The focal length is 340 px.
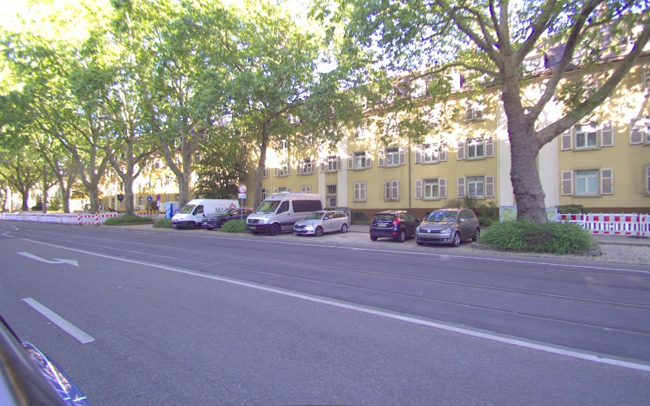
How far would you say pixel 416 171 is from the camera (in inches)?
1127

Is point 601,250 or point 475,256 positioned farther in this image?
point 601,250

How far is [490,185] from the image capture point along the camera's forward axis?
25.1m

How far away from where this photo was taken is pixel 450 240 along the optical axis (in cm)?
1353

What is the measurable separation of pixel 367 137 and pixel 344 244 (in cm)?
1825

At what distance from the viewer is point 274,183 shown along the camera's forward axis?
39.2m

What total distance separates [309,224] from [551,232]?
11427 millimetres

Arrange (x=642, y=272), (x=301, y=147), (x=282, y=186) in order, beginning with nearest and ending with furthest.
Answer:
(x=642, y=272) < (x=301, y=147) < (x=282, y=186)

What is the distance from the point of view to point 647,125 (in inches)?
785

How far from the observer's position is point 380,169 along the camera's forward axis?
30.7 meters

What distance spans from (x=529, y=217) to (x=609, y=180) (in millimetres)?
12388

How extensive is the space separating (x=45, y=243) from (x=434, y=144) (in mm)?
26118

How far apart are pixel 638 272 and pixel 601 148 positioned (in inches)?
701

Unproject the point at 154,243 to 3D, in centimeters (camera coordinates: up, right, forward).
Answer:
(-176, -720, 1475)

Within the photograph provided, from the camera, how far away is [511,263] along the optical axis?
8.78 metres

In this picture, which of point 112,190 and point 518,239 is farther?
point 112,190

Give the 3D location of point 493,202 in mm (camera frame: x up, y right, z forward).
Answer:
(-60, 12300, 23992)

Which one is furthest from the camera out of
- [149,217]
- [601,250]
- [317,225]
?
[149,217]

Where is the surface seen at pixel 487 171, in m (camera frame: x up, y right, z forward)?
(2.24, 12.54, 25.23)

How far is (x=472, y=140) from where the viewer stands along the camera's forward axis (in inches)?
1030

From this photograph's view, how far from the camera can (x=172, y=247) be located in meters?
13.3

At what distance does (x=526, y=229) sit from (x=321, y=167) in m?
23.7

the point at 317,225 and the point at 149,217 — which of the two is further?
the point at 149,217
